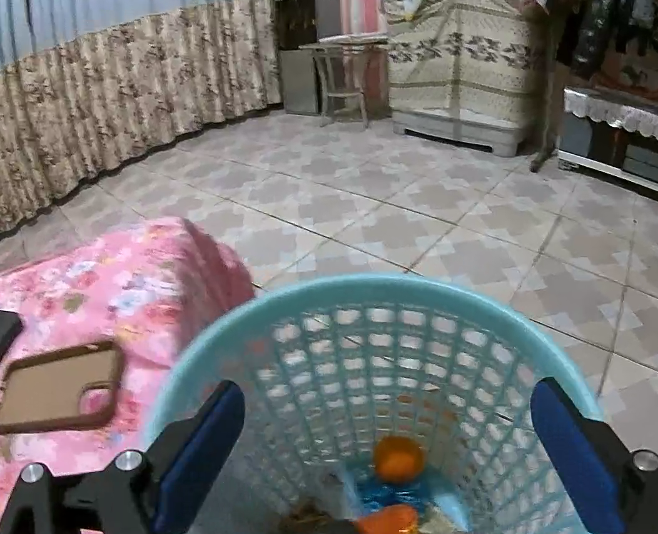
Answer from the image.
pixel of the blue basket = column 234, row 349
